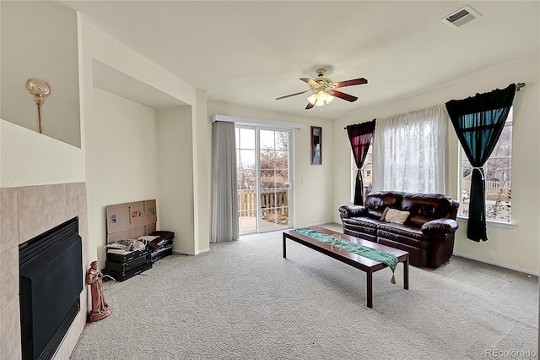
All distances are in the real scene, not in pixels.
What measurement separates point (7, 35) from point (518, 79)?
526cm

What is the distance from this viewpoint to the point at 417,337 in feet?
5.88

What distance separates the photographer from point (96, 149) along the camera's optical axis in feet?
9.78

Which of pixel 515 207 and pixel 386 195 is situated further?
pixel 386 195

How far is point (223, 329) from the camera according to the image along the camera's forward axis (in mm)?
1929

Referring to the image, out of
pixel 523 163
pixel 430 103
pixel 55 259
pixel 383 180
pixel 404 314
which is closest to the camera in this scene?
pixel 55 259

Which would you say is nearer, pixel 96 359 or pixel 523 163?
pixel 96 359

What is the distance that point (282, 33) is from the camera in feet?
7.48

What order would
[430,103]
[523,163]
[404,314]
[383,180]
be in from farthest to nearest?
[383,180], [430,103], [523,163], [404,314]

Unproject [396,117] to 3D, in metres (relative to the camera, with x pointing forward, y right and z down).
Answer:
(4.36, 2.36, -1.18)

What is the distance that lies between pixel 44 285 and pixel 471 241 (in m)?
4.70

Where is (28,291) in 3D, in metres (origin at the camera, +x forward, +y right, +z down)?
(1.18, -1.22, 0.56)

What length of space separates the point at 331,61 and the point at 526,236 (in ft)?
10.7

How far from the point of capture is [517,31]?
2.30m

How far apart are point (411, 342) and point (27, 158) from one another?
2700 mm

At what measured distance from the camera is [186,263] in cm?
334

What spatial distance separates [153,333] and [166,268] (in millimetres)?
1350

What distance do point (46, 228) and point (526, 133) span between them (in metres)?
4.85

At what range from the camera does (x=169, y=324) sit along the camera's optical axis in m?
2.00

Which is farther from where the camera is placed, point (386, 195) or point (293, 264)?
point (386, 195)

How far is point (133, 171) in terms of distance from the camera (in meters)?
3.48

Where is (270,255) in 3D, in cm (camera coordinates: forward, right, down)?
(361, 1, 117)

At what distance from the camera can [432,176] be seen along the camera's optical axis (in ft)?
12.6
